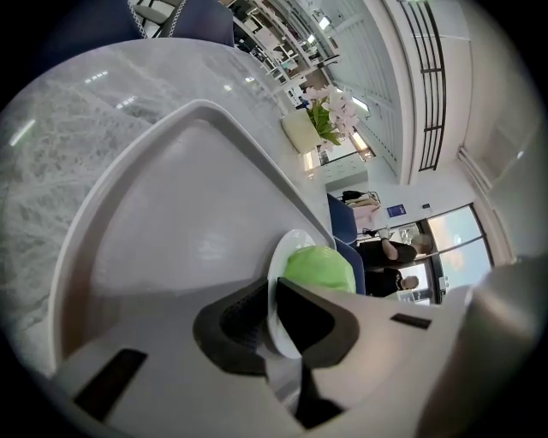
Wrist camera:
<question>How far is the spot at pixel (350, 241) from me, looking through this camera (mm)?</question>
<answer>652</answer>
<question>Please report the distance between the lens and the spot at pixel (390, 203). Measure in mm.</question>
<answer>2499</answer>
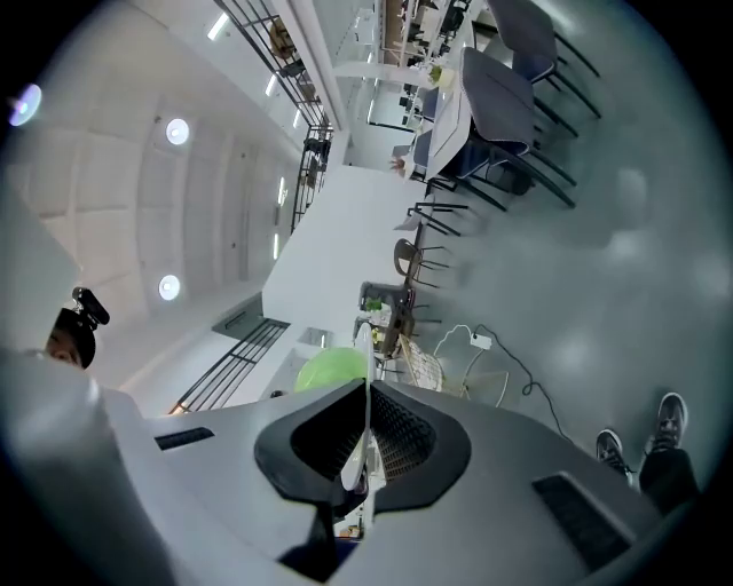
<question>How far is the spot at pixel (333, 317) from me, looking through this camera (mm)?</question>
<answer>4040</answer>
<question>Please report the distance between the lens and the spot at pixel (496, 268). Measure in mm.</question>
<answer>1247</answer>
